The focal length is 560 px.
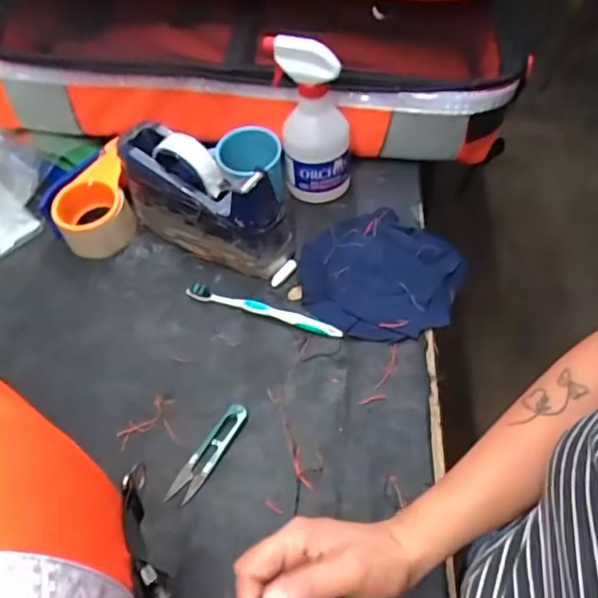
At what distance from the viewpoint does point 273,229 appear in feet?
1.957

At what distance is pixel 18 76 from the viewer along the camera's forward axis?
0.692 metres

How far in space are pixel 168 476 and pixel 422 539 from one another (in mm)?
243

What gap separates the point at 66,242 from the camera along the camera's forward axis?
2.253ft

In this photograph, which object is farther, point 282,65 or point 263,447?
point 282,65

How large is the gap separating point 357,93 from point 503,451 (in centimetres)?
47.8

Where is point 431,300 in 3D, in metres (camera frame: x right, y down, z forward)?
(0.140, 0.002, 0.596)

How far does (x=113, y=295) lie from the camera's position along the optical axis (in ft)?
2.082

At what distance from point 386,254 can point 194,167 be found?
229 mm

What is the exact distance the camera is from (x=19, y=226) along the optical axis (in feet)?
2.318

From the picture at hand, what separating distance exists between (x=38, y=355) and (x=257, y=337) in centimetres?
23.3

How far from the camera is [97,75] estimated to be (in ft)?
2.287

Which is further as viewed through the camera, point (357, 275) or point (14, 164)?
point (14, 164)

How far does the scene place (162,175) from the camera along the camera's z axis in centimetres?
61.0

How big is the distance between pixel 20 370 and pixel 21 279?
12.2cm

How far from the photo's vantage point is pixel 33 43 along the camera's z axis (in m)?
0.808

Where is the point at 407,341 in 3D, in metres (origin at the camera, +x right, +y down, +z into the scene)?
(0.110, 0.043, 0.569)

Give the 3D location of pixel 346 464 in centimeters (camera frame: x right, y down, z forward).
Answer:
(4.2, 14.6, 49.7)

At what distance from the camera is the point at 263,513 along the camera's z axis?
0.483m

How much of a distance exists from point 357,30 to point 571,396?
63.1 centimetres

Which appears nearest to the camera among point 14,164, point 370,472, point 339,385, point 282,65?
point 370,472

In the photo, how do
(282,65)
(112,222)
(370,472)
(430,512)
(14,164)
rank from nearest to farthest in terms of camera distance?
(430,512), (370,472), (282,65), (112,222), (14,164)

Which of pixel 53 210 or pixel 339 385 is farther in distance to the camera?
pixel 53 210
